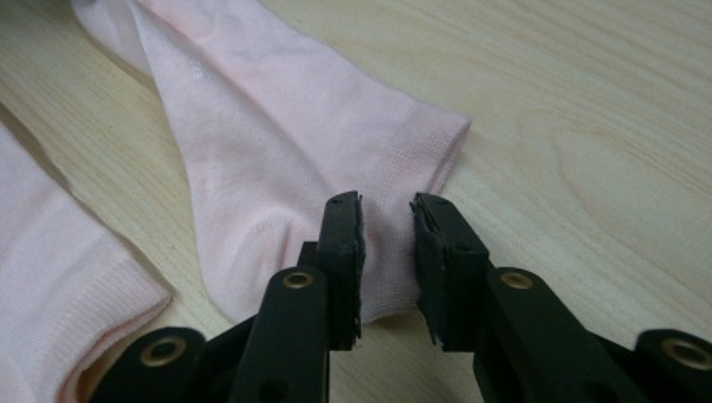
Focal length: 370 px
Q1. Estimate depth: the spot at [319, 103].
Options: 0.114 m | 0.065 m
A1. 0.114 m

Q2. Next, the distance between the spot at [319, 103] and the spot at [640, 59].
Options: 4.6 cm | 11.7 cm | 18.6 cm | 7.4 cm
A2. 11.7 cm

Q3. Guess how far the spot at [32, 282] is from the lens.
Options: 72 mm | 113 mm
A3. 113 mm

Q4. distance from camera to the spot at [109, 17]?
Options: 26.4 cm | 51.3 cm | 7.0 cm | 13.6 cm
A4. 13.6 cm

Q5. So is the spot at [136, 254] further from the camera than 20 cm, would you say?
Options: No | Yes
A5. No

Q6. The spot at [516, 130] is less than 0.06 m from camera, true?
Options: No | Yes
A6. No

